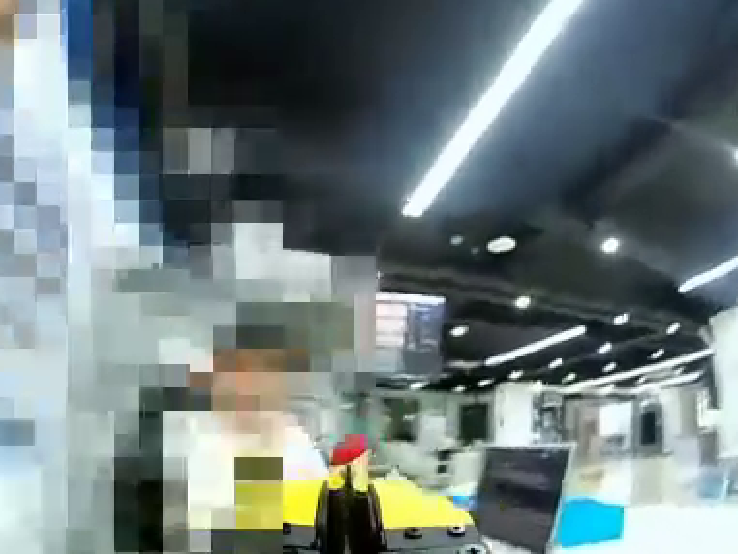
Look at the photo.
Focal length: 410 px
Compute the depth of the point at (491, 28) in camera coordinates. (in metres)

1.805 metres

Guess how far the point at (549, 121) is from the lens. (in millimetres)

2318 millimetres

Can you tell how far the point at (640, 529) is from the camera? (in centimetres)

72.6 centimetres

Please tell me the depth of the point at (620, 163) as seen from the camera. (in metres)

2.494 metres

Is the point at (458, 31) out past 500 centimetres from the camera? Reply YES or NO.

NO

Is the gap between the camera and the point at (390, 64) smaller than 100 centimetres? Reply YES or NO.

NO

